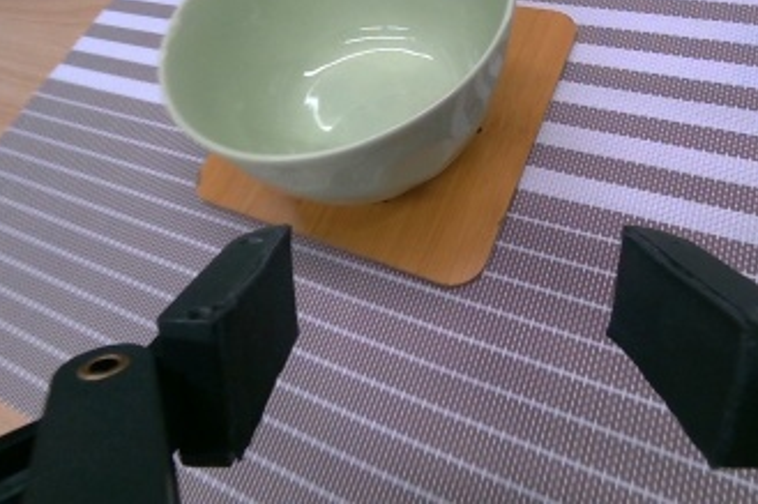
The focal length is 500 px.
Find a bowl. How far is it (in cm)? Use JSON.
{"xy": [335, 49], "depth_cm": 23.0}
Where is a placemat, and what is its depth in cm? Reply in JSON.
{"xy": [464, 394], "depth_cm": 16.7}
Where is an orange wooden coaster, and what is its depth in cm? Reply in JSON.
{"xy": [427, 233], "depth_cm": 19.3}
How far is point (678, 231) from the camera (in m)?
0.18
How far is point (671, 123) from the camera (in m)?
0.20
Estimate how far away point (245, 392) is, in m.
0.08
